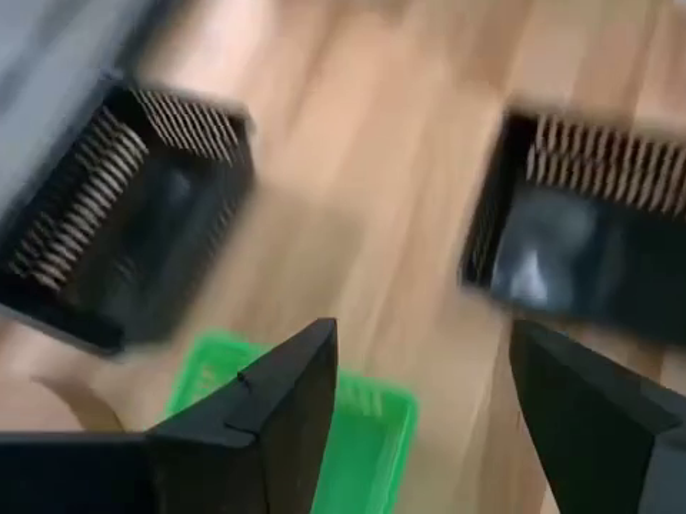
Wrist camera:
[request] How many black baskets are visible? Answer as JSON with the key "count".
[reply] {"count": 2}
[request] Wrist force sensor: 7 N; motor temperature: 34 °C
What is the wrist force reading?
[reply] 7 N
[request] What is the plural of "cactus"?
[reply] Cacti or cactuses
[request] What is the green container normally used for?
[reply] It is normally used for holding and organizing small items.
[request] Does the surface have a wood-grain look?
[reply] Yes, the surface has a wood-grain look.
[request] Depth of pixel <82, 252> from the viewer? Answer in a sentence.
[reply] That's 305 millimetres.
